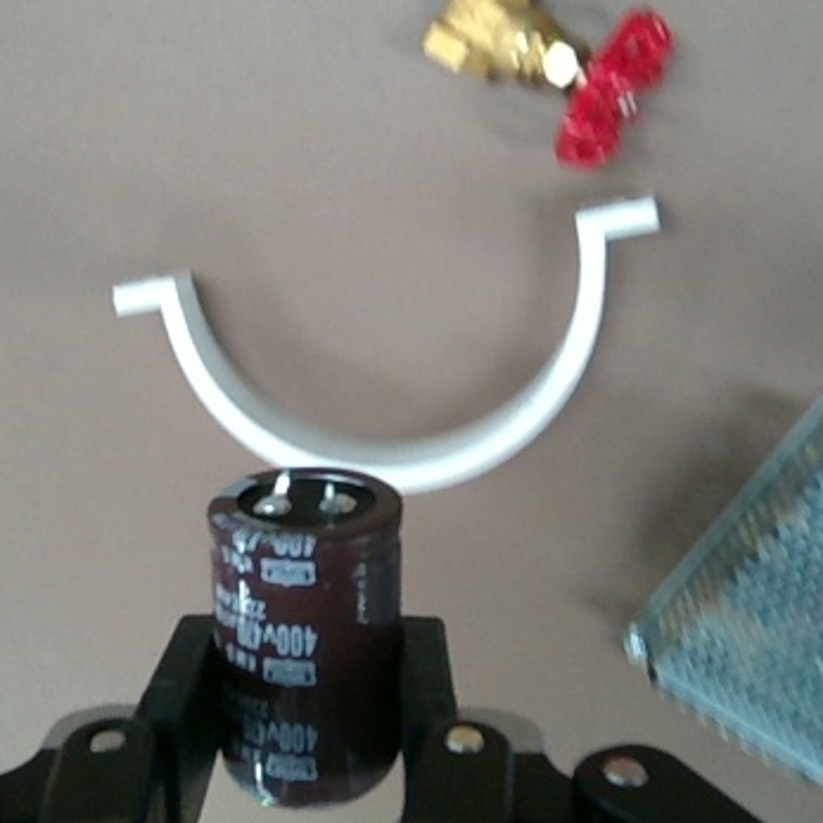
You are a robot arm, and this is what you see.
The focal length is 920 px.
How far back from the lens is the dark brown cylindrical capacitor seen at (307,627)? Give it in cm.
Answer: It's roughly 13.4 cm from the lens.
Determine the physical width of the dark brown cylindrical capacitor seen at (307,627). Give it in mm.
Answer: Looks like 29 mm.
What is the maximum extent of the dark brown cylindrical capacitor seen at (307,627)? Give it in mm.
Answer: Roughly 52 mm.
